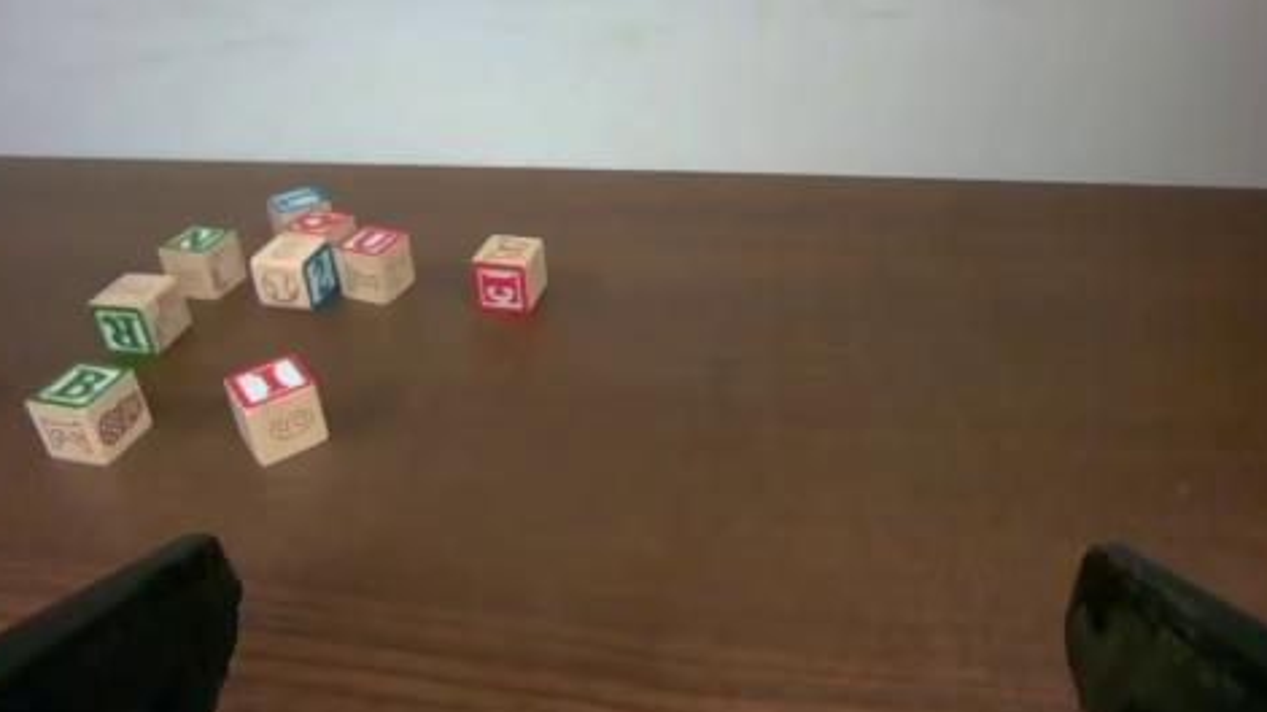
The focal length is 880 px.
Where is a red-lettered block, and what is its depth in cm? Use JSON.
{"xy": [273, 392], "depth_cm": 36.0}
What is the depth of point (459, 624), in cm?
29.5
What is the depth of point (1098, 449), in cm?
36.6
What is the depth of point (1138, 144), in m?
0.590
